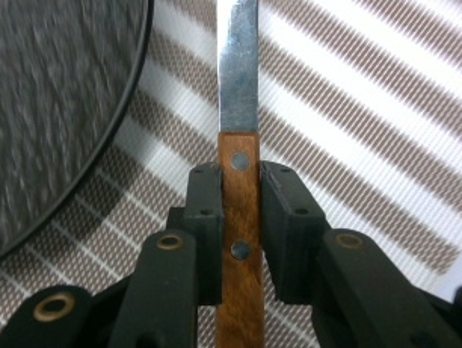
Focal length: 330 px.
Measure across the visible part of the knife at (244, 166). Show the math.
True span ≈ 1.1 cm
Edge pixels: (221, 166), (258, 166)
Span in pixels = 258 − 221 = 37 px
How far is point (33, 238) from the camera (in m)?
0.121
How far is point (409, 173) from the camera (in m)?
0.118
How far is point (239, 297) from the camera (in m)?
0.088
